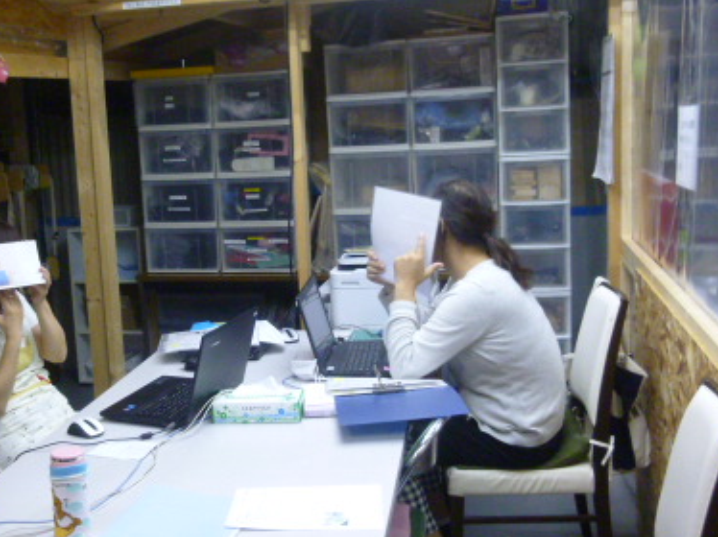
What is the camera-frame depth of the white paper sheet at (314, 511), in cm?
177.6
